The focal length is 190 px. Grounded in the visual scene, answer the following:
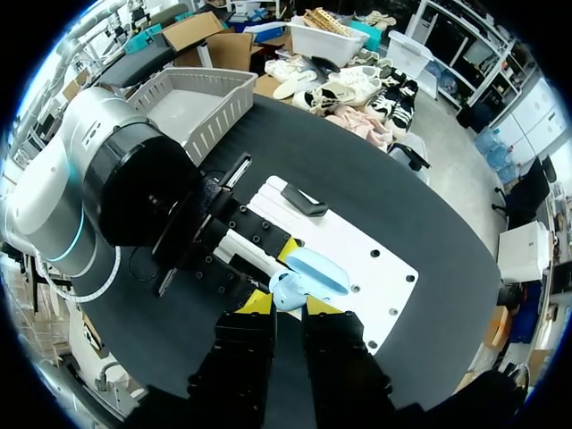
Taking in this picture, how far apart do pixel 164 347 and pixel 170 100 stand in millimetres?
593

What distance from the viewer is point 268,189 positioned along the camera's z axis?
0.937ft

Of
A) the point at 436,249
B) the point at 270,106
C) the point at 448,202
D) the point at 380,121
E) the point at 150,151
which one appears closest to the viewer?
the point at 150,151

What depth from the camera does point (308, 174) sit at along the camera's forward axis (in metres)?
0.304

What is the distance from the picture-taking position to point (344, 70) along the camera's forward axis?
23.81 inches

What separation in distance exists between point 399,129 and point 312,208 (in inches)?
25.07

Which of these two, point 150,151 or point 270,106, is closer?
point 150,151

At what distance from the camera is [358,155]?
12.55 inches

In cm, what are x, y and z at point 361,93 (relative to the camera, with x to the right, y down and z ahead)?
(30.8, -56.4, 62.4)

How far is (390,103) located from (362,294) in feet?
2.526

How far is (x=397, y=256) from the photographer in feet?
0.863

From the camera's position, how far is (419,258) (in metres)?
0.272

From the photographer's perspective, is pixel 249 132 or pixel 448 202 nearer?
pixel 249 132

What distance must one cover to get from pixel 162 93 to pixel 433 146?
2016 mm

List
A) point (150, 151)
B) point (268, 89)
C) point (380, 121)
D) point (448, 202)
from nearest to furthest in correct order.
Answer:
1. point (150, 151)
2. point (380, 121)
3. point (268, 89)
4. point (448, 202)

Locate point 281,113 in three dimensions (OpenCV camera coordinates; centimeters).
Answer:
(-1.8, -23.1, 34.2)

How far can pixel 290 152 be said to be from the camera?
1.033ft

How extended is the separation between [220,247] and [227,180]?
15.0 centimetres

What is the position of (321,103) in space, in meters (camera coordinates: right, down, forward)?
(0.116, -0.450, 0.588)

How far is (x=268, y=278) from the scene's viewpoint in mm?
228

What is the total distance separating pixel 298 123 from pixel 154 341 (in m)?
0.497

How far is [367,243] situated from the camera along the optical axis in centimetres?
26.8

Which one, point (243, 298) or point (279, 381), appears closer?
point (243, 298)
